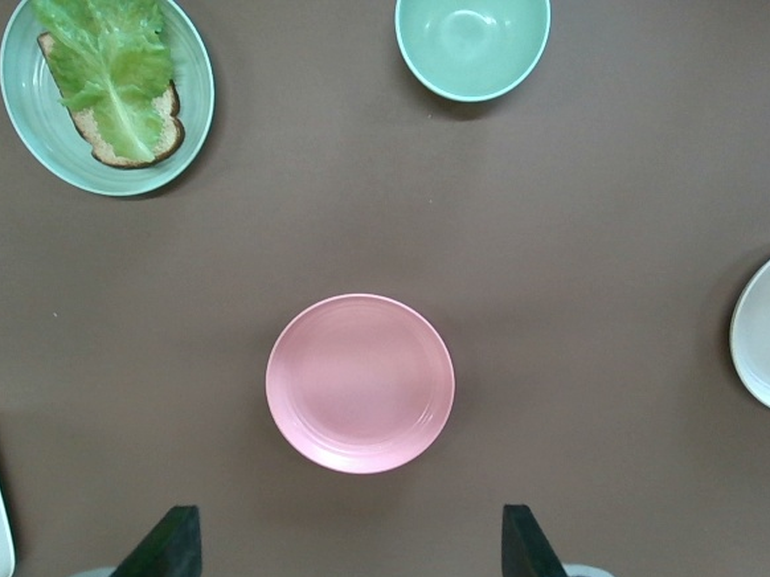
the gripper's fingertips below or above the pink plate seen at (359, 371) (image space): Below.
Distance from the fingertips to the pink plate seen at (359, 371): 394 millimeters.
